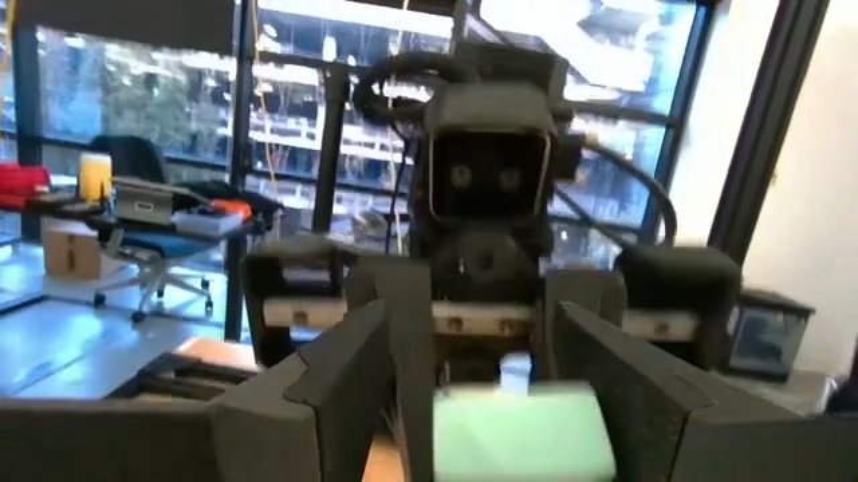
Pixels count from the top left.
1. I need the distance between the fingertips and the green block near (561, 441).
4.2cm
